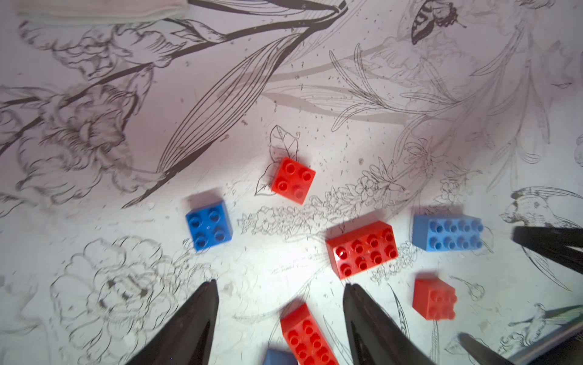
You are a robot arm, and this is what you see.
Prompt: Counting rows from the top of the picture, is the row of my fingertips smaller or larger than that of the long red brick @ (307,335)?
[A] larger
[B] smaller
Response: B

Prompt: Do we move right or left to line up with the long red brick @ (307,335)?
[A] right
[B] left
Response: A

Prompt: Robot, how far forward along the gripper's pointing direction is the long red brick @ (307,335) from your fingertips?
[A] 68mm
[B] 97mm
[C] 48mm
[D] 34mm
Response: C

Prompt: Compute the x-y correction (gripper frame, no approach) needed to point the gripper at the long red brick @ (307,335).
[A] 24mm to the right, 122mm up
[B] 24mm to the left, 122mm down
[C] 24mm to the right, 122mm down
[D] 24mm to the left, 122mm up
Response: C

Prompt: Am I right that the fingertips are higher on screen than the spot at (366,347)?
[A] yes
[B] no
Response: A

